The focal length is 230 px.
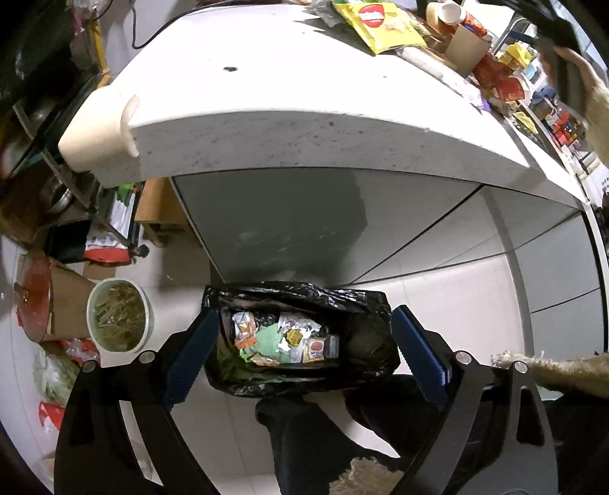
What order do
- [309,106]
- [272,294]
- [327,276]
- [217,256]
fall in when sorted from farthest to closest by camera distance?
[327,276] → [272,294] → [217,256] → [309,106]

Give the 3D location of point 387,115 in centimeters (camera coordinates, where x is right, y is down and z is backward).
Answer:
(4.9, -7.9, -11.7)

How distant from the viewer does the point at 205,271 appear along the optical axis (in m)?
0.81

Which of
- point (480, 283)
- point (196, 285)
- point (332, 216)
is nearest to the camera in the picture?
point (332, 216)

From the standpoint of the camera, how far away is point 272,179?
207 millimetres

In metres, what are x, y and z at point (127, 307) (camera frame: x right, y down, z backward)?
(-0.640, 0.212, -0.640)

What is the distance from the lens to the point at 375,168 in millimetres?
159

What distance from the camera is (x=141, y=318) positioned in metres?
0.64

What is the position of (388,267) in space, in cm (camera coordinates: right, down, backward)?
(25.1, 6.0, -67.7)

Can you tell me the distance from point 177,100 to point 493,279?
4.986 feet

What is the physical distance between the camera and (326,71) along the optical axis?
0.13 meters

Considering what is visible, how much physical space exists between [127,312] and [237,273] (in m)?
0.55

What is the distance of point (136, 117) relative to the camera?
0.09 meters

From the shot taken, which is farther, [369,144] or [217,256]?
[217,256]

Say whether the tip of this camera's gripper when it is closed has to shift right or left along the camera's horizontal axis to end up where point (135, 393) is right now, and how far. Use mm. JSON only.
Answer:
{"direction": "left", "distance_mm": 55}

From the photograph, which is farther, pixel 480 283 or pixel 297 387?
pixel 480 283

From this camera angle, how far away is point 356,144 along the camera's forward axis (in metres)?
0.14

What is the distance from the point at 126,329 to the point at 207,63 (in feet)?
2.85

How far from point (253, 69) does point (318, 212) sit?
0.620 feet

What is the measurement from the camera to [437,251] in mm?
605

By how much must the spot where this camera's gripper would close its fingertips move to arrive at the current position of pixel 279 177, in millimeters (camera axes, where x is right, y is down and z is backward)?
(-24, -99, -75)

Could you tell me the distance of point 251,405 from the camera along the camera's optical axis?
658 millimetres

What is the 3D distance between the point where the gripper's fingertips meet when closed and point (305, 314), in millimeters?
644

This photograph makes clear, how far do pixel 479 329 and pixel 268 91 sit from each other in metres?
1.31

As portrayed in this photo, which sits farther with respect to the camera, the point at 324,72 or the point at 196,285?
the point at 196,285

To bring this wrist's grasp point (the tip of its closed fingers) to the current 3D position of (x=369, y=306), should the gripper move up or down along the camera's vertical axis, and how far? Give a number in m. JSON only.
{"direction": "down", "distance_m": 0.089}

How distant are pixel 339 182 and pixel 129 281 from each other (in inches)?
31.37
